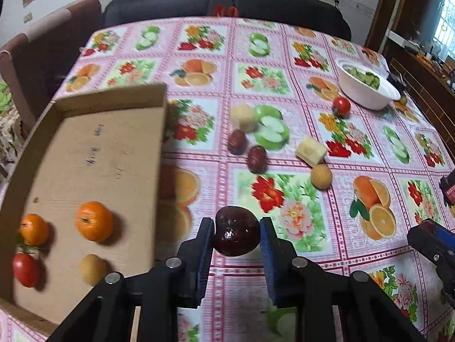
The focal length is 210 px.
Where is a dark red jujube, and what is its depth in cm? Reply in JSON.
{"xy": [235, 236], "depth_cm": 11.1}
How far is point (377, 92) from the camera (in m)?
0.270
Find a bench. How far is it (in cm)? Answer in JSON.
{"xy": [313, 19], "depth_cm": 108.9}
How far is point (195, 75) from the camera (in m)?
0.324
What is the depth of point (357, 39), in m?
1.199
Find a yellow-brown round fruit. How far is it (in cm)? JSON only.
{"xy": [321, 176], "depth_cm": 20.7}
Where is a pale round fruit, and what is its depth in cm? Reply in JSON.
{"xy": [93, 269], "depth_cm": 12.0}
